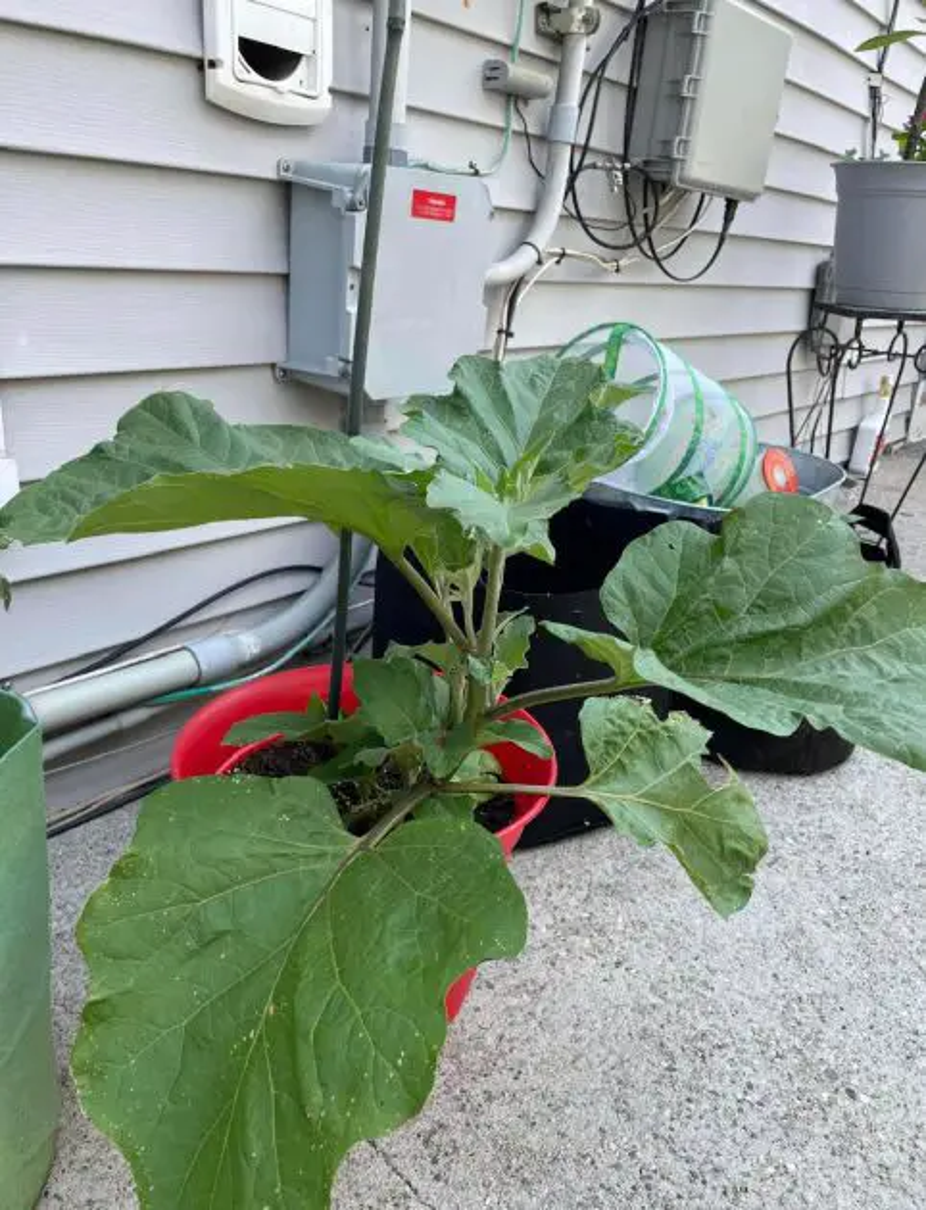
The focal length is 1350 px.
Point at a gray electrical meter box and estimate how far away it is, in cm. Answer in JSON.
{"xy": [404, 275], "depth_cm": 137.2}
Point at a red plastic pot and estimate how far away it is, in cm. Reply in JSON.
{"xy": [294, 696], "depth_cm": 117.0}
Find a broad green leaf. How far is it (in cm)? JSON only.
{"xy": [517, 444], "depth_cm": 95.2}
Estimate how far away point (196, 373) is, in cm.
131.2
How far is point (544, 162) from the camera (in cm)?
164.6
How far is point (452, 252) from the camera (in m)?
1.41
